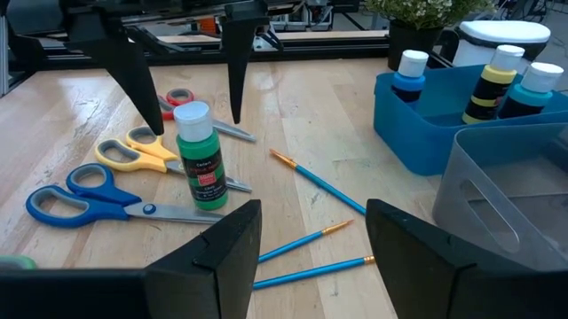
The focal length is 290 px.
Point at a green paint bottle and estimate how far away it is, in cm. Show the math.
Pixel: (198, 136)
Endpoints: (182, 161), (220, 151)
Apparent size = √((220 - 182)² + (161 - 151)²) = 39 px
True size ≈ 3.1 cm
Depth = focal length · true size / apparent size = 290 · 3.1 / 39 = 23.1 cm
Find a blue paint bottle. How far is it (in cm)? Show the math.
Pixel: (406, 87)
Endpoints: (396, 72), (423, 82)
Apparent size = √((423 - 396)² + (82 - 72)²) = 29 px
True size ≈ 3.1 cm
Depth = focal length · true size / apparent size = 290 · 3.1 / 29 = 31.0 cm
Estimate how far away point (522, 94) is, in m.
0.295
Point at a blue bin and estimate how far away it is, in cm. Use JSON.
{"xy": [417, 132], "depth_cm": 28.2}
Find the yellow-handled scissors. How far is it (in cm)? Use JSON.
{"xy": [148, 155], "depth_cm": 31.7}
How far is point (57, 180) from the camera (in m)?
0.299
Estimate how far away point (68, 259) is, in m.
0.229
